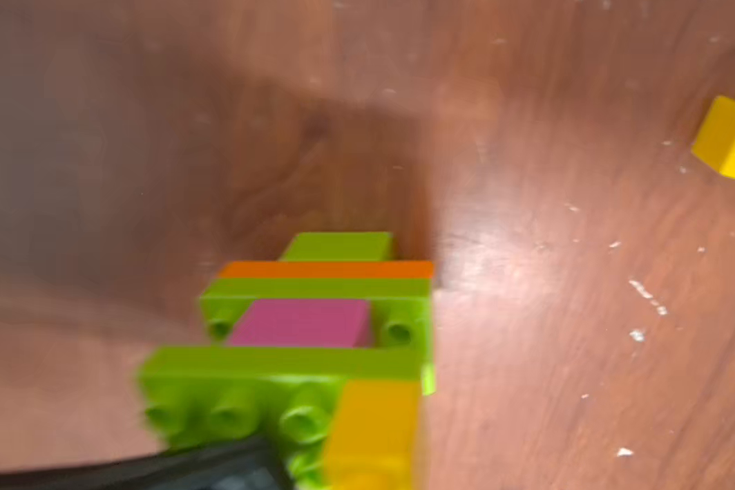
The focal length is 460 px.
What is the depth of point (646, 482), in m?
0.202
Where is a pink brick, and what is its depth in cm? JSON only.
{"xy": [281, 323], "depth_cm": 11.0}
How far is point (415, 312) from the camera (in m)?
0.120
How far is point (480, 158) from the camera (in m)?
0.143
